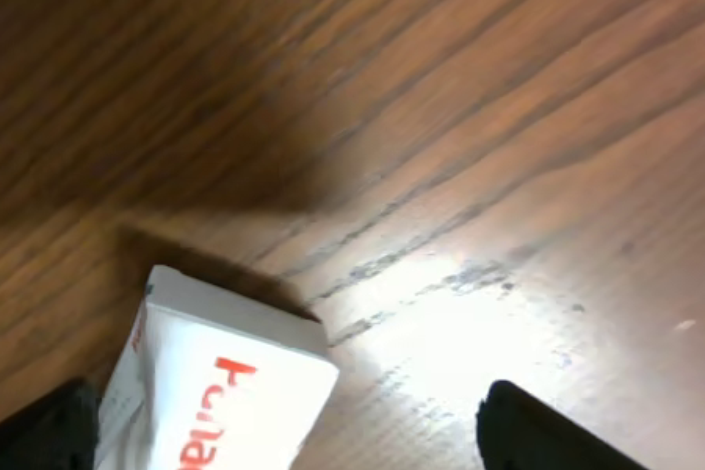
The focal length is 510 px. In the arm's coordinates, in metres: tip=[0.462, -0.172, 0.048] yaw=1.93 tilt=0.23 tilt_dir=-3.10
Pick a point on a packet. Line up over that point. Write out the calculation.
Packet: pixel (223, 379)
Where the gripper would land: (272, 333)
Error right in the picture: about -0.013 m
Error up in the picture: about -0.012 m
Picture right, in the arm's axes = (cos(yaw), sin(yaw)) = (cos(1.93), sin(1.93)) = (-0.352, 0.936)
Picture up, in the arm's axes = (-sin(yaw), cos(yaw)) = (-0.936, -0.352)
Move = error right * picture right + error up * picture up = -0.013 * (-0.352, 0.936) + (-0.012) * (-0.936, -0.352) = (0.016, -0.008) m
Target = tip + move = (0.462, -0.172) + (0.016, -0.008) = (0.478, -0.180) m
Length of the move = sqrt(0.016^2 + (-0.008)^2) = 0.018 m
Lined up already (within 0.02 m)? 0.018 < 0.02, so yes
